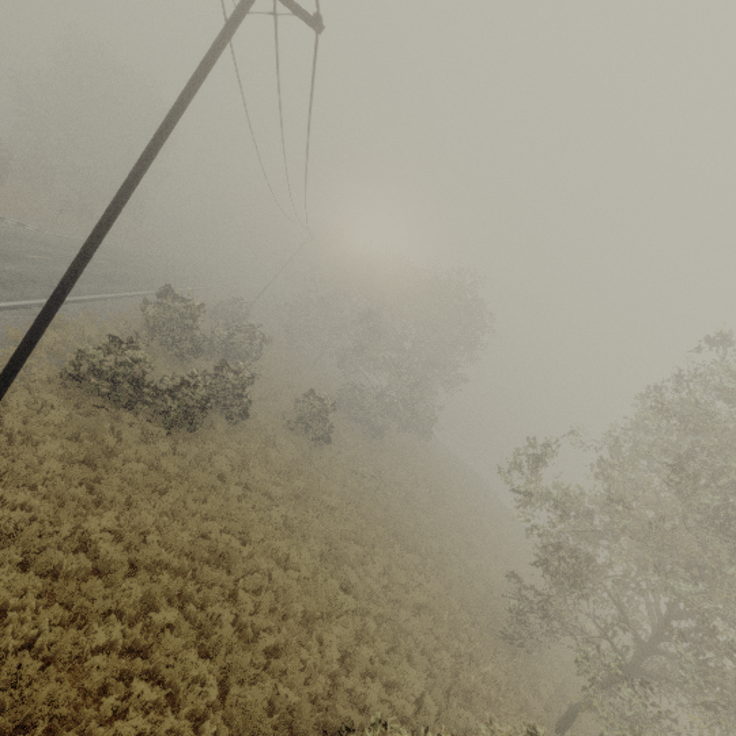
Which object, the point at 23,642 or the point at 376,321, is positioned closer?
the point at 23,642

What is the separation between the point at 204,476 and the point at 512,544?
25983 mm

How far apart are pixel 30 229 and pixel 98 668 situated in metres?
29.2

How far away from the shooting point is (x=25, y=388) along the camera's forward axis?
13.0 meters

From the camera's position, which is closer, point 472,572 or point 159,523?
point 159,523

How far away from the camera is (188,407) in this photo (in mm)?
17065

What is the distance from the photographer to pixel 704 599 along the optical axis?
12.0 meters

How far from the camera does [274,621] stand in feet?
36.3

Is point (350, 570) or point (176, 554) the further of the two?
point (350, 570)

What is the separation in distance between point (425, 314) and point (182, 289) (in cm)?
2309

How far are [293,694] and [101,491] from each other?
6.84 metres

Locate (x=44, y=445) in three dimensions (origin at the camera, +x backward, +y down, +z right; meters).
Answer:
(-11.39, 2.12, -8.86)

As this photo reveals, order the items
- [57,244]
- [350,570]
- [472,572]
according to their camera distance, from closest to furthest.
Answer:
[350,570], [472,572], [57,244]

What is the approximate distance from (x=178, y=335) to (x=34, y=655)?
16.9 meters

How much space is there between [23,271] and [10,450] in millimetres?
14038

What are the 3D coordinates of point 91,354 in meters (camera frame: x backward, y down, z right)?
(-14.05, -0.45, -9.28)

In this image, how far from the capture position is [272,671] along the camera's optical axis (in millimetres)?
9826

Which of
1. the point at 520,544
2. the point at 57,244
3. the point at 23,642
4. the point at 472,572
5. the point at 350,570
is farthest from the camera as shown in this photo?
the point at 520,544
